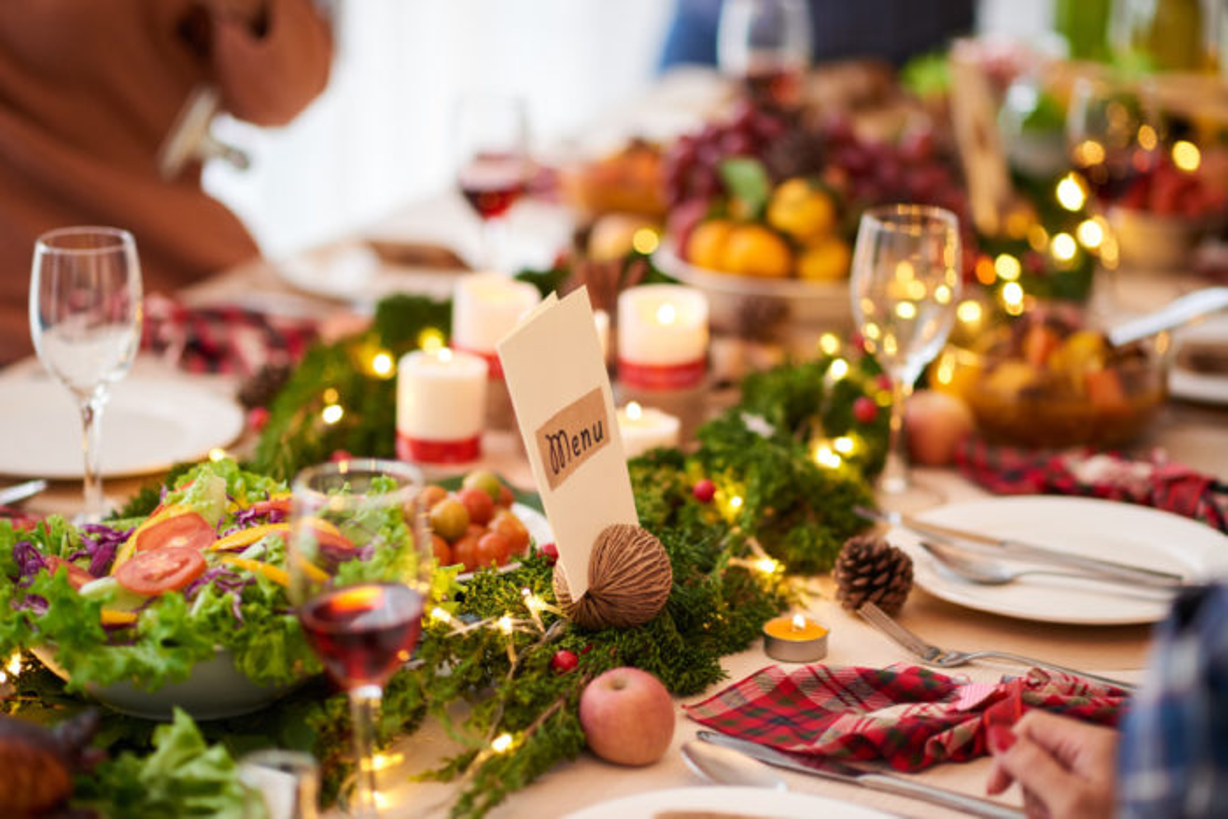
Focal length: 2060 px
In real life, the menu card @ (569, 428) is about 0.6 ft long.
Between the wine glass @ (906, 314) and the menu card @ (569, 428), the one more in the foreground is the menu card.
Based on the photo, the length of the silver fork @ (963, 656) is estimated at 0.6 ft.
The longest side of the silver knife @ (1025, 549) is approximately 0.7 ft.
